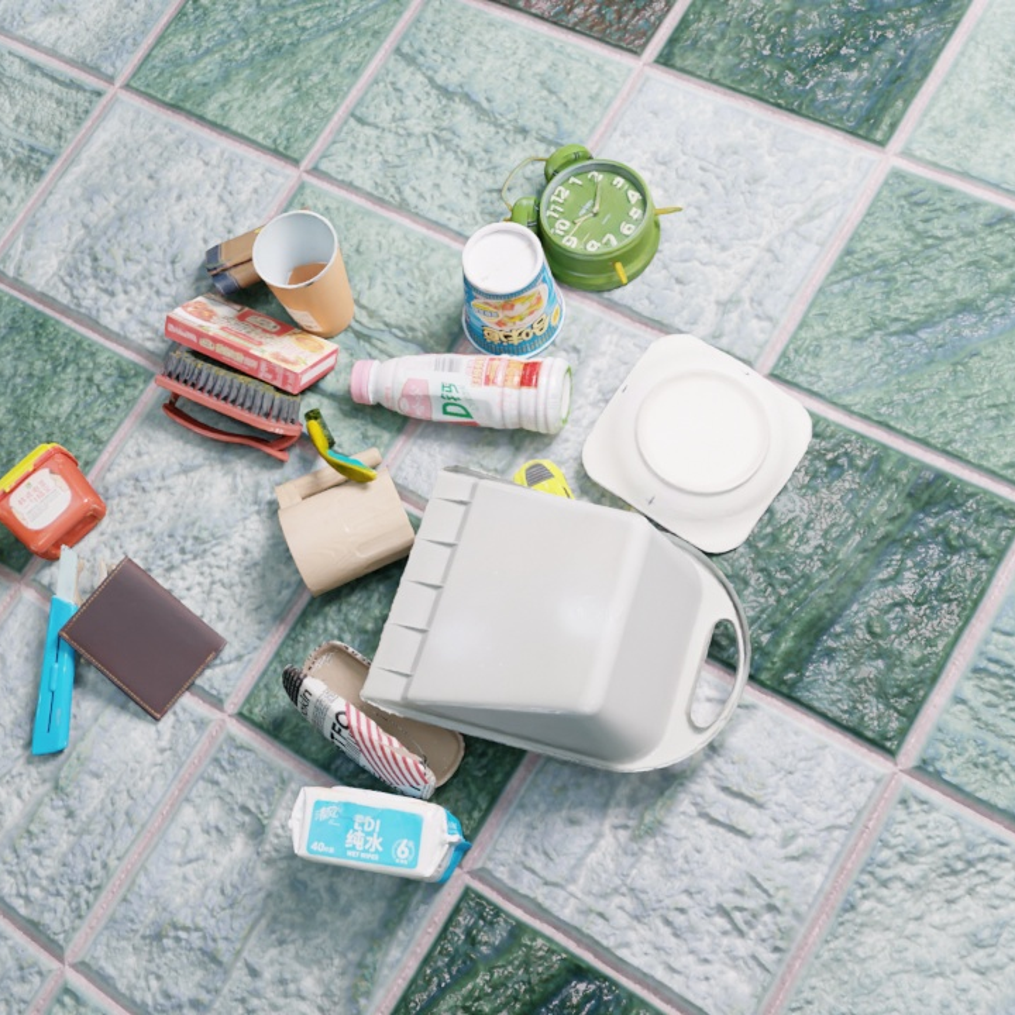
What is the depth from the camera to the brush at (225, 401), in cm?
121.9
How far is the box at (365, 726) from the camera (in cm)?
109.3
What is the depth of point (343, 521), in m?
1.109
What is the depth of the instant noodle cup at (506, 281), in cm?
116.5
